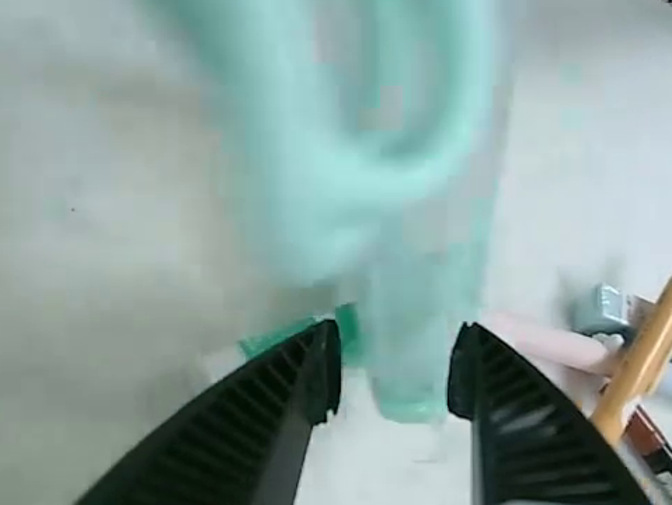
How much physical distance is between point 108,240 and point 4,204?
0.030m

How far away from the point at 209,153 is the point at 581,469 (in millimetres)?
166

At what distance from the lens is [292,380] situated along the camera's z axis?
0.120 m

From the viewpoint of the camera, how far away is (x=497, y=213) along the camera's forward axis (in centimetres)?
25.1

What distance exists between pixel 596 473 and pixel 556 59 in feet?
0.873

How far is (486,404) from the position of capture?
0.105 m

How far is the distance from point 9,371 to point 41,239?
1.54 inches

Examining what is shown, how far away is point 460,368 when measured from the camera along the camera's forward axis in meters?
0.123

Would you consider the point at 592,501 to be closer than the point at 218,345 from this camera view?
Yes

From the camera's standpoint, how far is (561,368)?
0.732 ft

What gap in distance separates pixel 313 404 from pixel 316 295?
83 millimetres

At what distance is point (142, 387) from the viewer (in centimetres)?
17.6

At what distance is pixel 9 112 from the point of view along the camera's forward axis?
7.91 inches

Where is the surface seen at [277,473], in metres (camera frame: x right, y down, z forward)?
(-0.009, 0.035, 0.104)

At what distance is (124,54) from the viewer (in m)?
0.226

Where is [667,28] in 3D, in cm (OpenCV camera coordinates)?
(18.9, -12.7, 35.7)

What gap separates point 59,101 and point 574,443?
18.7 cm

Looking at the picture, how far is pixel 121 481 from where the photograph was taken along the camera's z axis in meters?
0.091

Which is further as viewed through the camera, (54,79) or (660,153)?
(660,153)

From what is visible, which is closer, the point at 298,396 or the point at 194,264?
the point at 298,396

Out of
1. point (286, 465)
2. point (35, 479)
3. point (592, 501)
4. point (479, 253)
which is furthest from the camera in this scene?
point (479, 253)

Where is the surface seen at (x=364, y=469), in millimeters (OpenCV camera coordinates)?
(8, 62, 185)

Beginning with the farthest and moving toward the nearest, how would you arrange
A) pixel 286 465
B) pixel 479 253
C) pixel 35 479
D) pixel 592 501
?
pixel 479 253
pixel 35 479
pixel 286 465
pixel 592 501
